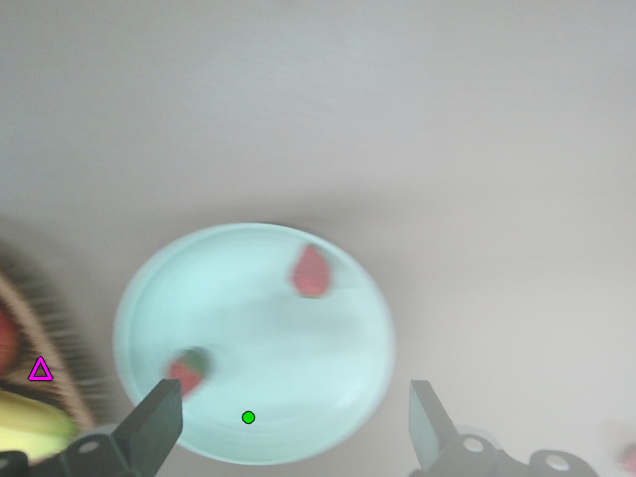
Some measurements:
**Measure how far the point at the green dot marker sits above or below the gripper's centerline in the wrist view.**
Around 3.7 in down, I think.

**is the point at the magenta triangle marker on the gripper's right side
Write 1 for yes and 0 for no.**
0

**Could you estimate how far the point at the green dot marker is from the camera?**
It's 12.4 in away.

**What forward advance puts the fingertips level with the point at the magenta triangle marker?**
Around 4.8 in to go.

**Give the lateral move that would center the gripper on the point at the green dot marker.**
About 1.9 in to the left, I think.

